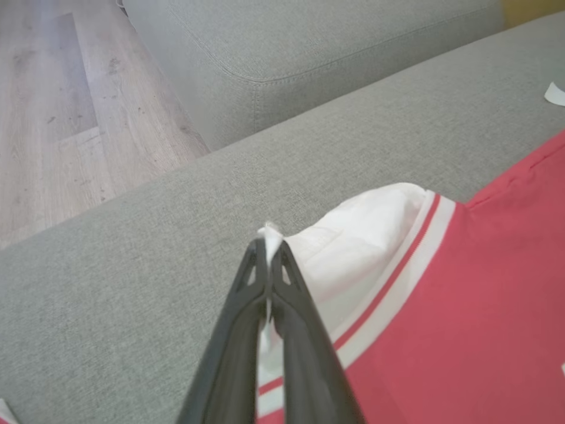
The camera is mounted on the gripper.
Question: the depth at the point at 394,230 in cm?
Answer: Around 15.1 cm.

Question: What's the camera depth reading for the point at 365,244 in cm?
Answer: Maybe 14.3 cm.

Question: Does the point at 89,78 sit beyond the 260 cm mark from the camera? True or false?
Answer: false

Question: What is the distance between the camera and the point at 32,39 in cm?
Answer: The depth is 133.8 cm.

